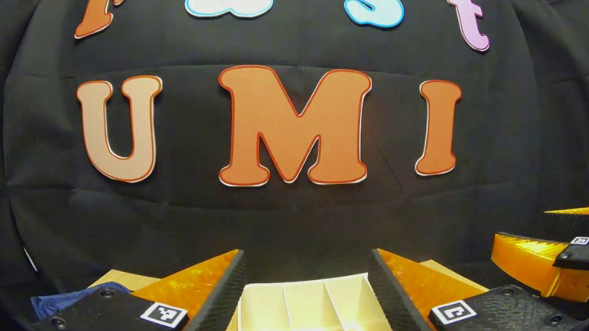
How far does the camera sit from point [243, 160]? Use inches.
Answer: 23.3 in.
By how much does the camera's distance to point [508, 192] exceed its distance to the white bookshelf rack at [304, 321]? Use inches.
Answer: 10.4 in more distance.
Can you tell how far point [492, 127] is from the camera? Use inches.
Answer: It's 27.3 in away.
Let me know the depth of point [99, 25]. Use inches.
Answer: 18.7 in.
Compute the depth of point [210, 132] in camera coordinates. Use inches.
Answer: I'd say 22.7 in.
